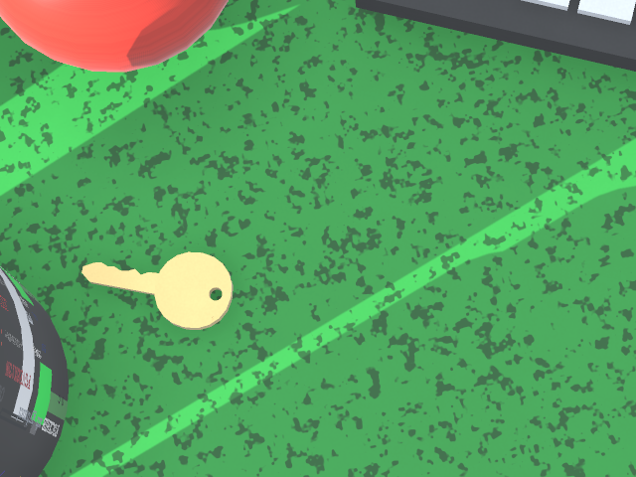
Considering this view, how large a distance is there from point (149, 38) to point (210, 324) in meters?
0.087

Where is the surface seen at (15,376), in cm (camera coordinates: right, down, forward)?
(-7.7, 3.5, 41.8)

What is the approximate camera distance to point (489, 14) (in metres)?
0.490

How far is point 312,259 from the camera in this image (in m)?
0.490

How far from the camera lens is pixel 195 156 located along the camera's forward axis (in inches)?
19.69

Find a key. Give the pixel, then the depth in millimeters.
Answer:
(176, 287), 487 millimeters

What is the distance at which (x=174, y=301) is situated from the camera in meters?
0.486

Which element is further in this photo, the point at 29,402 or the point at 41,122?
the point at 41,122

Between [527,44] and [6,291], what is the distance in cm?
17.8

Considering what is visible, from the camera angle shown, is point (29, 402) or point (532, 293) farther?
point (532, 293)

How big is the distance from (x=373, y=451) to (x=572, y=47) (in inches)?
5.31

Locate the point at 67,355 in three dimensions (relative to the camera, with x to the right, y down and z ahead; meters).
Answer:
(-0.075, 0.035, 0.488)

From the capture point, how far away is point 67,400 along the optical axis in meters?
0.478

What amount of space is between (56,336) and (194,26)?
0.099 meters

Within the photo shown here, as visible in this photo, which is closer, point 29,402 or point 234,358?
point 29,402

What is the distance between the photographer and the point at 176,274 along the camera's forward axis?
1.602 feet

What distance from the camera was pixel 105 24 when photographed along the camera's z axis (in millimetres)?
453

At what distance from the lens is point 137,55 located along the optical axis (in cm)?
46.7
